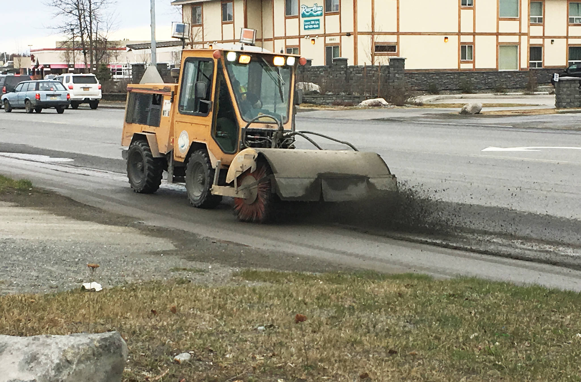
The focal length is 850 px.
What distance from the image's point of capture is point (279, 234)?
10.5 m

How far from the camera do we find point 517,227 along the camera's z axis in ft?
35.1

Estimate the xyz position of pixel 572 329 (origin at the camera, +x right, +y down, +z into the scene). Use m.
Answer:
(1.94, 0.95, 5.87)

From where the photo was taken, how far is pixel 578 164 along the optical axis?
627 inches

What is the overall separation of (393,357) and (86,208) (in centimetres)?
820

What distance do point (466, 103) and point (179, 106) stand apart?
85.7ft

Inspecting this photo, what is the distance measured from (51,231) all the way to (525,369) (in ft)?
22.0

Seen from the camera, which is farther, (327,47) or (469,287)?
(327,47)

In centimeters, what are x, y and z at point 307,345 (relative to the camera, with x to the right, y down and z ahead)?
(10, 96, 529)

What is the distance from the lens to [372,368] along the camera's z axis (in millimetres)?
4863

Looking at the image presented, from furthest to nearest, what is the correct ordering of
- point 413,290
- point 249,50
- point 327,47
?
1. point 327,47
2. point 249,50
3. point 413,290

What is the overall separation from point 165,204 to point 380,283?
6314 millimetres

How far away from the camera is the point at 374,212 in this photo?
11.2 meters

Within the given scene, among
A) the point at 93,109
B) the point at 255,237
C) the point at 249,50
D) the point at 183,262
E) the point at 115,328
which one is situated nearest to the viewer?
the point at 115,328

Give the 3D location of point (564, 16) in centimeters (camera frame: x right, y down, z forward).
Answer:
(1969, -1256, 6144)

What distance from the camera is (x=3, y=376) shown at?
12.0 feet

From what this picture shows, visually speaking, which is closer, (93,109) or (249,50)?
(249,50)

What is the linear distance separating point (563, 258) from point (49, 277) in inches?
206

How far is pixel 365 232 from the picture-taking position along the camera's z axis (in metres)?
10.6

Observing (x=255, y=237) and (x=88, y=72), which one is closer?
(x=255, y=237)

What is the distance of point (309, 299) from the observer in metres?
6.59

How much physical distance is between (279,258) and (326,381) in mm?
4356

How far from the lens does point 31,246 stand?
8.97 m
